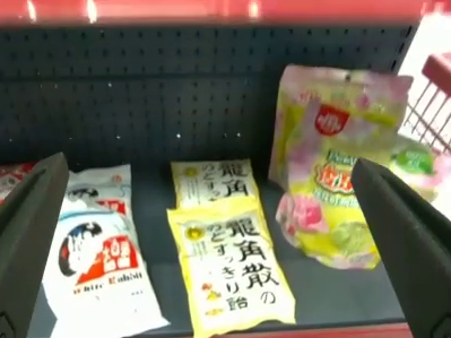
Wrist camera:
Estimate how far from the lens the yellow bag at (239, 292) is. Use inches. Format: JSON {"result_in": 16.5}
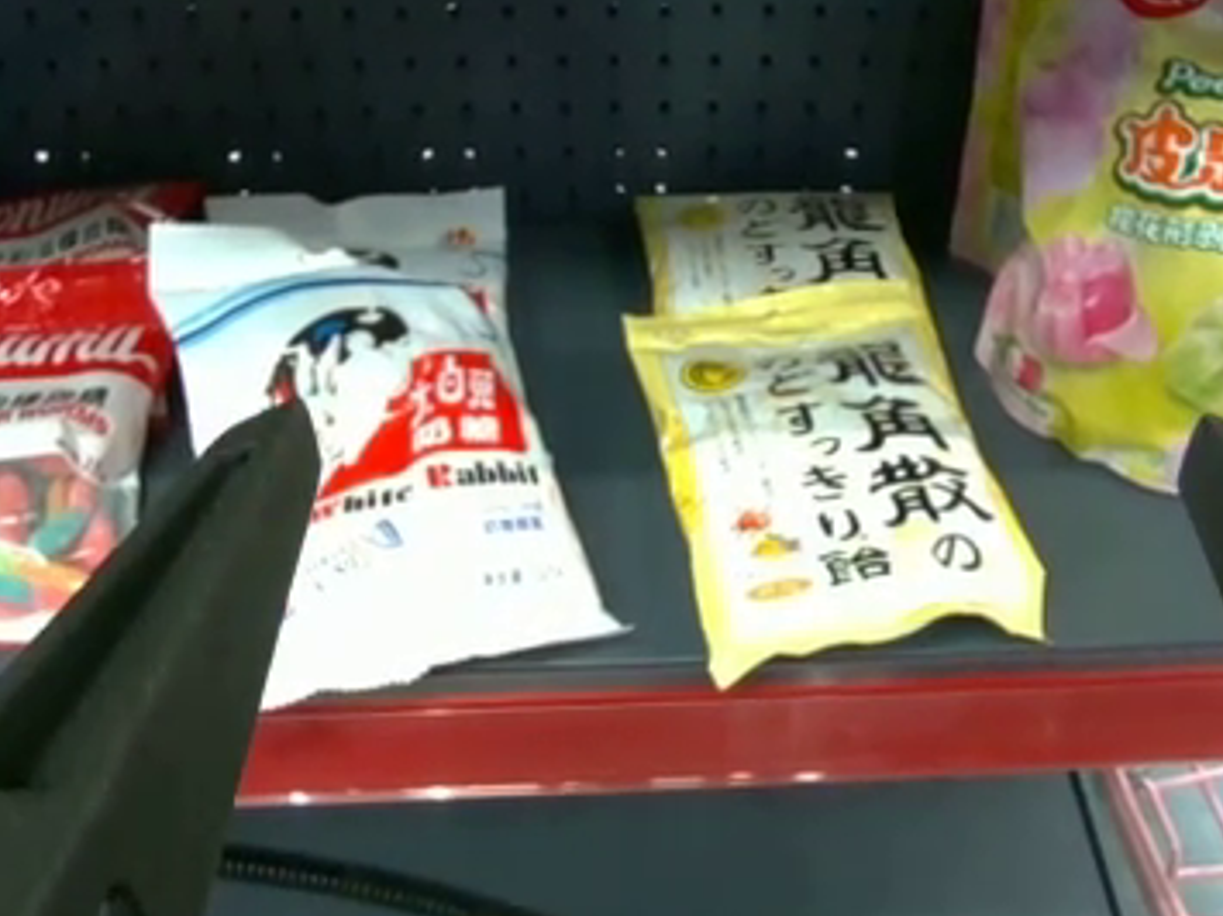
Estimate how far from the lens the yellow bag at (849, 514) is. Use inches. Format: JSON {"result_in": 15.4}
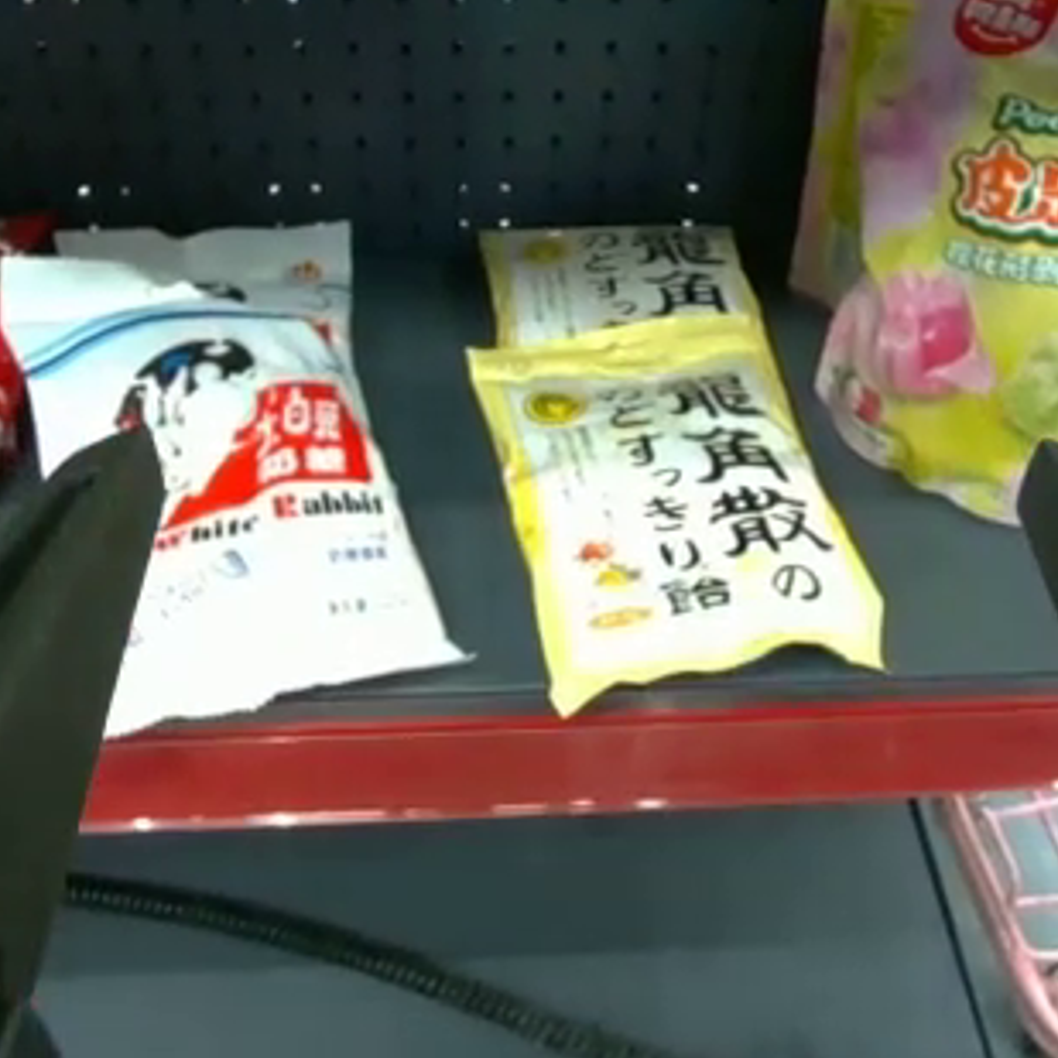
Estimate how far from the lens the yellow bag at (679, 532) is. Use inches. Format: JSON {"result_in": 15.7}
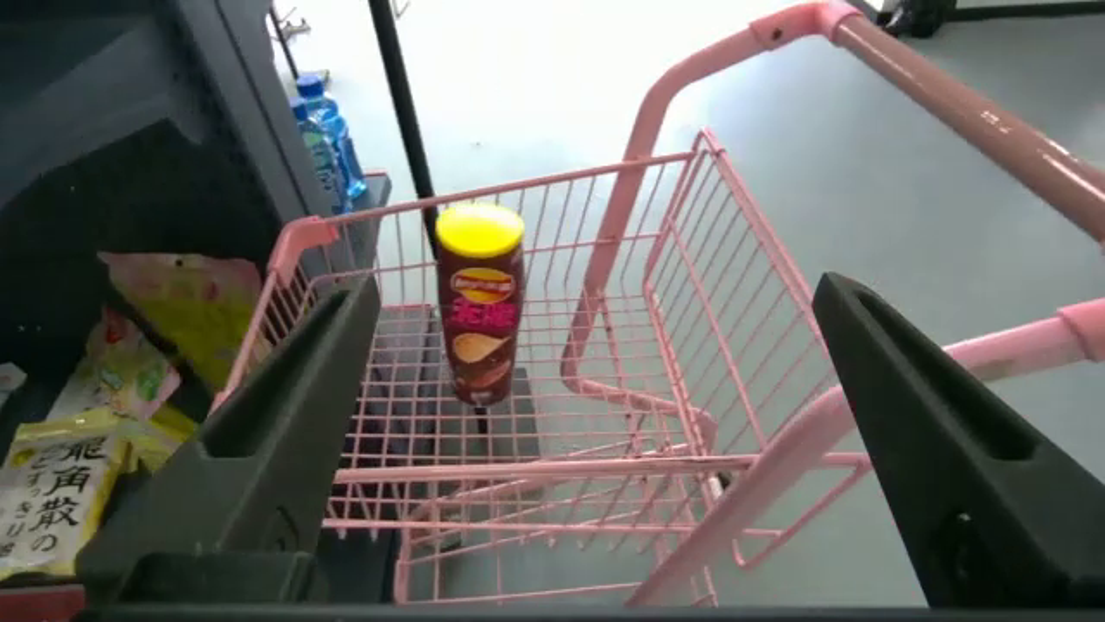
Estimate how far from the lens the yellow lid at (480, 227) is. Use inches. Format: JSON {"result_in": 17.3}
